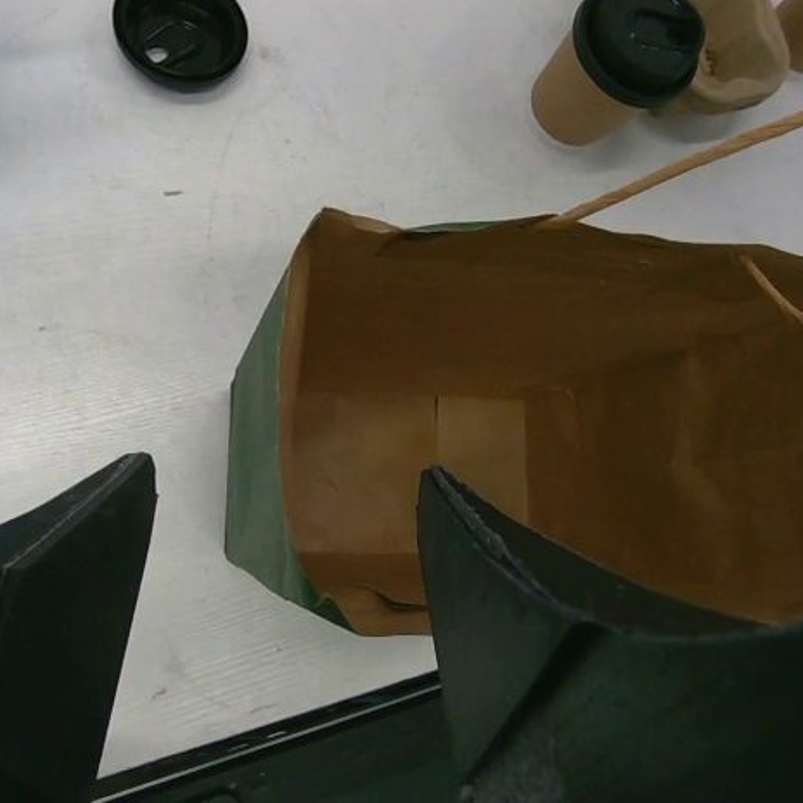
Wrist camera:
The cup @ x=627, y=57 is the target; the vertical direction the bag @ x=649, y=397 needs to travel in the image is up.
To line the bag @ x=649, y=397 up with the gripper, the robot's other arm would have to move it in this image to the left.
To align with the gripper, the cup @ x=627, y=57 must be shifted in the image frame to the left.
